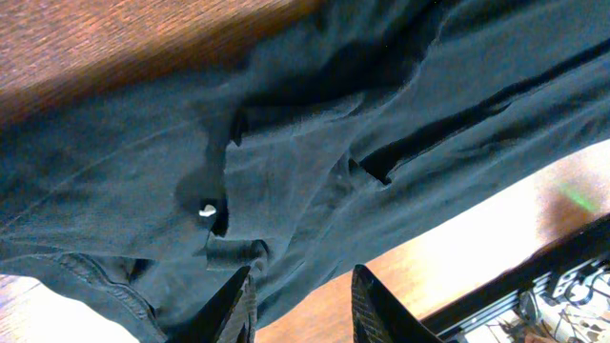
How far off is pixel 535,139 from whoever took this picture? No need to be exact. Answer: ~22cm
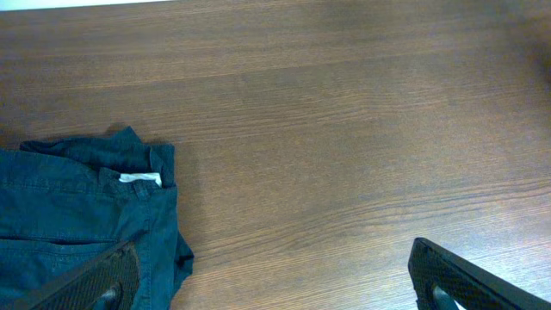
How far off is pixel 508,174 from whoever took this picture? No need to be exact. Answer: ~45cm
